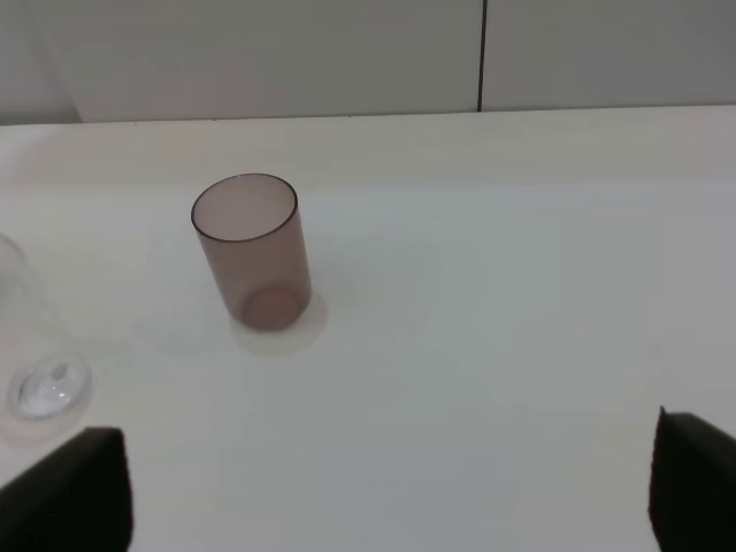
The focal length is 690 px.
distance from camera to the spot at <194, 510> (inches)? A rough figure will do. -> I'd say 16 inches.
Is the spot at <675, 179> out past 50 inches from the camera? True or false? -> false
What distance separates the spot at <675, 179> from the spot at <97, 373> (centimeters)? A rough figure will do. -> approx 48 centimeters
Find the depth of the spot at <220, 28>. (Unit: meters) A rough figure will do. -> I'd say 0.65 meters.
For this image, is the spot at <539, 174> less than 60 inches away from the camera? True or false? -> true
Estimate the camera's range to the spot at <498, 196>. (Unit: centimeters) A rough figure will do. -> 59 centimeters or so.
